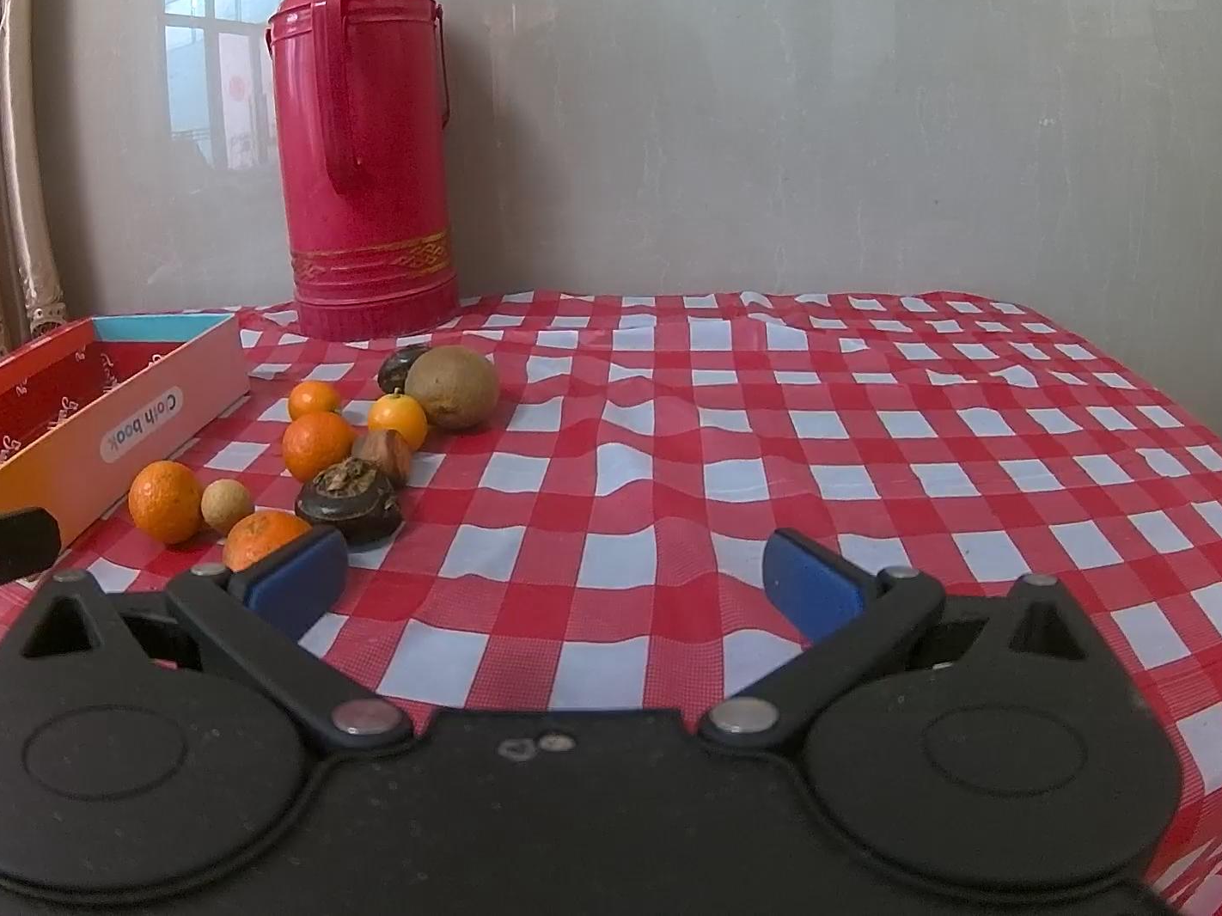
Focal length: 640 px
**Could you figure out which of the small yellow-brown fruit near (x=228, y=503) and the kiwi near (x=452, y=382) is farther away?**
the kiwi

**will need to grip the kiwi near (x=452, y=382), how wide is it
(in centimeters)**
4.6 cm

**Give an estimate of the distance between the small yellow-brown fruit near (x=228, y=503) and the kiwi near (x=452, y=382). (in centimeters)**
13.7 cm

